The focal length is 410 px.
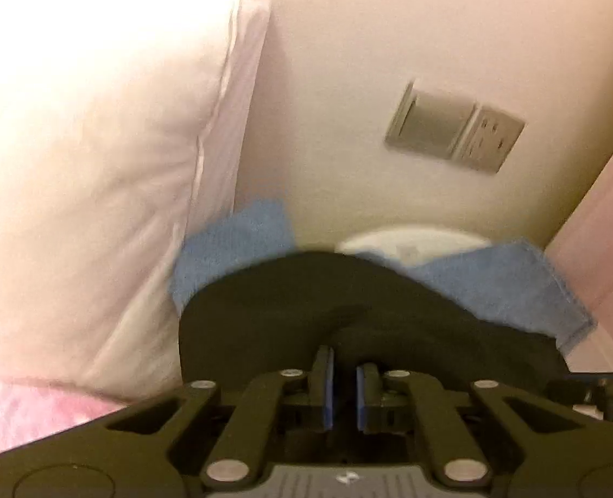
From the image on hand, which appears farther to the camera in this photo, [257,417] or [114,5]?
[114,5]

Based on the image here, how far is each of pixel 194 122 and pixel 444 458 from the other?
23.1 cm

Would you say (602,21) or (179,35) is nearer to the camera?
(179,35)

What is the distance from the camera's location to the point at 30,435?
24.1 cm

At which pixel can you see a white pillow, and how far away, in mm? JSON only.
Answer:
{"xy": [83, 181], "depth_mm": 221}

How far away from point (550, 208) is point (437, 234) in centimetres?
19.8

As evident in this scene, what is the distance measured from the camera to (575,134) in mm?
444

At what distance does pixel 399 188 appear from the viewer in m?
0.484

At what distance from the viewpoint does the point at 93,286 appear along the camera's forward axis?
0.251 metres

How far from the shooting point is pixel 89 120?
21.2 centimetres

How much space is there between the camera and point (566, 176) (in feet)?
1.611

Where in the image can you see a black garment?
(300,306)

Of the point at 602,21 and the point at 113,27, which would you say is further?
the point at 602,21

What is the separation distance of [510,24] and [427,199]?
24.1 centimetres

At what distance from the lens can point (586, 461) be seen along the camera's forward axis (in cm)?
5.0

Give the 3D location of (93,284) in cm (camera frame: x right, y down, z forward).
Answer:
(-14.6, 2.3, 25.1)

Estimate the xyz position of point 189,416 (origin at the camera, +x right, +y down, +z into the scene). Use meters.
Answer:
(-0.025, 0.034, 0.078)

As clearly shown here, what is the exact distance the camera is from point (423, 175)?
1.553ft

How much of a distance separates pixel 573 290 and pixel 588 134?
0.750 feet
